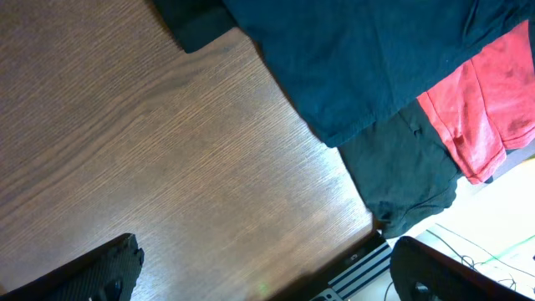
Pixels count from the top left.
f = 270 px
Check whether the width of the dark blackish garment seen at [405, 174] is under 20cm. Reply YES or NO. YES
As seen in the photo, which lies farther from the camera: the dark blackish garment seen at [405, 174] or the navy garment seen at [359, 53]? dark blackish garment
